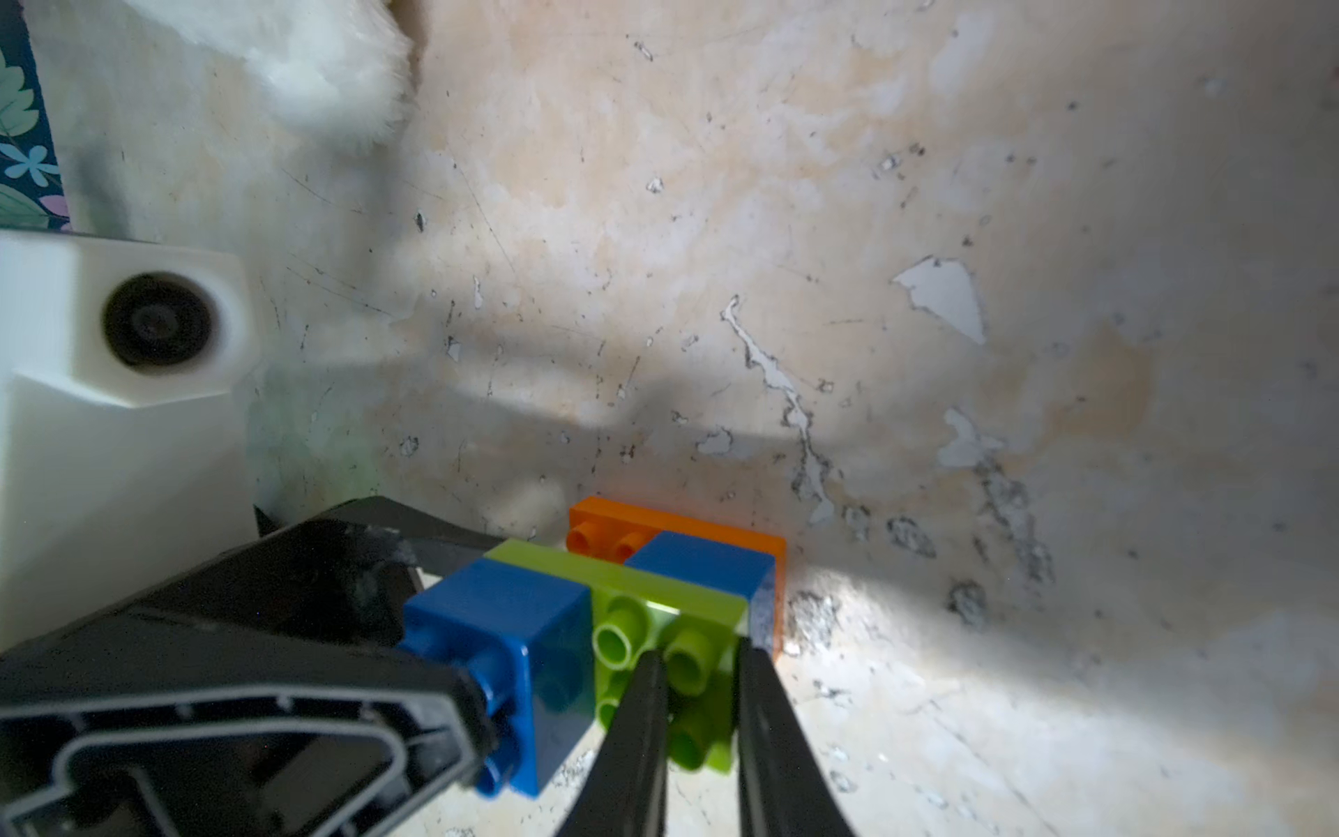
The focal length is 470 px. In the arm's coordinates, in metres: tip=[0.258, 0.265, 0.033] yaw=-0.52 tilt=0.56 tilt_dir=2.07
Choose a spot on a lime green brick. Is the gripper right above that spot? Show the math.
Lime green brick: pixel (676, 617)
Going straight down, the gripper lands at: (691, 676)
Gap right in the picture ≈ -0.001 m
Gap up in the picture ≈ 0.016 m
Picture right, in the arm's axes = (cos(yaw), sin(yaw)) = (cos(-0.52), sin(-0.52)) = (0.868, -0.497)
Picture up, in the arm's axes = (-sin(yaw), cos(yaw)) = (0.497, 0.868)
Move = gap right × picture right + gap up × picture up = -0.001 × (0.868, -0.497) + 0.016 × (0.497, 0.868) = (0.007, 0.014) m
New position = tip + move = (0.258, 0.265) + (0.007, 0.014) = (0.265, 0.279) m
Distance to move = √(0.007² + 0.014²) = 0.016 m
Lined up (within 0.02 m)? 0.016 < 0.02, so yes
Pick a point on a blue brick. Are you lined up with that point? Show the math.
Blue brick: pixel (499, 620)
Going straight down, the gripper lands at: (691, 676)
Gap right in the picture ≈ -0.031 m
Gap up in the picture ≈ 0.013 m
Picture right, in the arm's axes = (cos(yaw), sin(yaw)) = (cos(-0.52), sin(-0.52)) = (0.868, -0.497)
Picture up, in the arm's axes = (-sin(yaw), cos(yaw)) = (0.497, 0.868)
Move = gap right × picture right + gap up × picture up = -0.031 × (0.868, -0.497) + 0.013 × (0.497, 0.868) = (-0.020, 0.027) m
New position = tip + move = (0.258, 0.265) + (-0.020, 0.027) = (0.238, 0.292) m
Distance to move = √((-0.020)² + 0.027²) = 0.034 m
Lined up (within 0.02 m)? 0.034 ≥ 0.02, so no
